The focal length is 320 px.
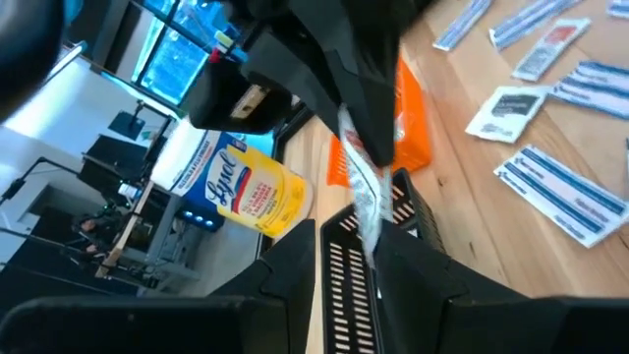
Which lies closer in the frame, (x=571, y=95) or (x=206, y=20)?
(x=571, y=95)

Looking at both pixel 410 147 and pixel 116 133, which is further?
pixel 116 133

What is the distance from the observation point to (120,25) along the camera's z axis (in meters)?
4.44

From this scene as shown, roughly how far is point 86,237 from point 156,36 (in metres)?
2.93

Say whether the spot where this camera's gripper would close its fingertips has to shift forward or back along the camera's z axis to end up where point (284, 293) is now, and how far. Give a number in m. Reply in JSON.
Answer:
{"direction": "back", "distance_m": 0.050}

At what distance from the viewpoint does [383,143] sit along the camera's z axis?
0.432 feet

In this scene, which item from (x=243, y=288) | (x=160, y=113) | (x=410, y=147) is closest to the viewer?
(x=243, y=288)

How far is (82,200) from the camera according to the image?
3.90 metres

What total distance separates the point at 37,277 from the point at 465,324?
4.71m

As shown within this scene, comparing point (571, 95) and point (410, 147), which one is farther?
point (410, 147)

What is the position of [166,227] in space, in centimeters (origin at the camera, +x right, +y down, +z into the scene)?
(-166.3, 52.8, 351.2)

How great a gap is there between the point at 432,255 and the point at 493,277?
0.626 ft

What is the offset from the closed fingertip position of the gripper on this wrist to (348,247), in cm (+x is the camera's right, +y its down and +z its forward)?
(2.3, 5.1, 22.3)

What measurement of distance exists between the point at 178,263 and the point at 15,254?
171.7 cm

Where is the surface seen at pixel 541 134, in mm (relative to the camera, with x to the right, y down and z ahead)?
(179, -36, 251)

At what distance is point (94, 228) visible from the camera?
130.80 inches

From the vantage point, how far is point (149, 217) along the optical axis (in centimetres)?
352.0

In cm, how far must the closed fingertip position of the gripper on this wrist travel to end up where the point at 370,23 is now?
9.2

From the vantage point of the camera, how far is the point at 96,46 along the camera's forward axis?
180.33 inches

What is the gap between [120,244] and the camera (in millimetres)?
3177

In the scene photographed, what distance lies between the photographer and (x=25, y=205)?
3622mm

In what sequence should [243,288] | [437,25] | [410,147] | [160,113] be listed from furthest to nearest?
[160,113], [437,25], [410,147], [243,288]

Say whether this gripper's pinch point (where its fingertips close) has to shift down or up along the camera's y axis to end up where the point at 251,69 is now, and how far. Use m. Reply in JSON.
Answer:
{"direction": "up", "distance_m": 0.074}

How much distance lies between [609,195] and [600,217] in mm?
16

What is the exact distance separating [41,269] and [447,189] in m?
4.60

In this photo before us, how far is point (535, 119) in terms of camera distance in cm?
26.1

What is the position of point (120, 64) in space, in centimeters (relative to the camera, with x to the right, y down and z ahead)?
(-292.4, -172.1, 469.5)
